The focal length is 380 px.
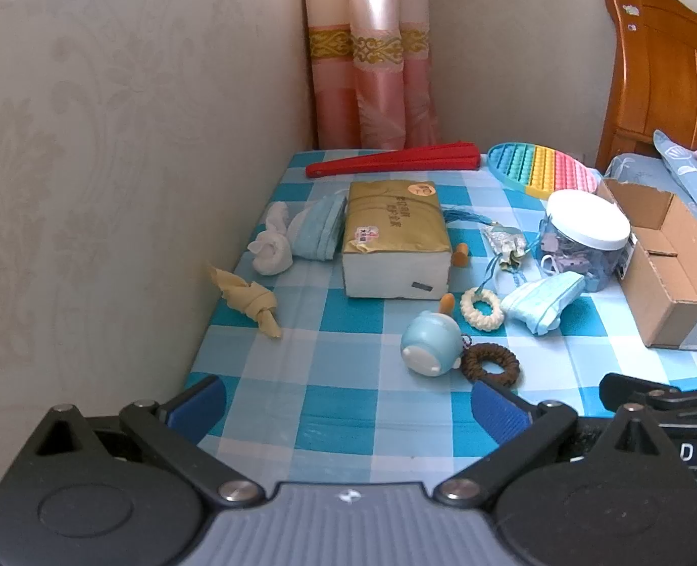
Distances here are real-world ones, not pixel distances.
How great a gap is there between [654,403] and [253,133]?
0.479m

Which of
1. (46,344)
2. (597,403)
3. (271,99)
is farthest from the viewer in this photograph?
(271,99)

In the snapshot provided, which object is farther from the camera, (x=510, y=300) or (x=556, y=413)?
(x=510, y=300)

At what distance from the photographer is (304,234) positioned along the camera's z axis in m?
0.405

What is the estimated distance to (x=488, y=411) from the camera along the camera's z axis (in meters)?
0.120

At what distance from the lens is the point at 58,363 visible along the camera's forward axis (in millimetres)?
160

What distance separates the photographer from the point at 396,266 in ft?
1.080

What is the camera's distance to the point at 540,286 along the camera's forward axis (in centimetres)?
31.2

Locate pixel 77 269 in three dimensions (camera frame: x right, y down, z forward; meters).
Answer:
(-0.157, -0.009, 0.177)

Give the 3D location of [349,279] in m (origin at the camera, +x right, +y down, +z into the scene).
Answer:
(0.001, -0.003, 0.342)

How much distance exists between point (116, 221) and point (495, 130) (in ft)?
4.254

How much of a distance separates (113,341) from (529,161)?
636mm

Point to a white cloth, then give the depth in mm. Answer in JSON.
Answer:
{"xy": [272, 247], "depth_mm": 384}

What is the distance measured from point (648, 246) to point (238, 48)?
0.578m

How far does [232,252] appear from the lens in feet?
1.329

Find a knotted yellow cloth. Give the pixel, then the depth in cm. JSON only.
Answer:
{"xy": [252, 299], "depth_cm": 33.4}

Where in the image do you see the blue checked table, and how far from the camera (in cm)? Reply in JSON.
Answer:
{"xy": [333, 421], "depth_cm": 26.6}

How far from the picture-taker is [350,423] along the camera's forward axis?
0.264 metres

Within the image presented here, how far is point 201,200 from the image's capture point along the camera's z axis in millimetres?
330

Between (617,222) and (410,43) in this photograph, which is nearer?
(617,222)
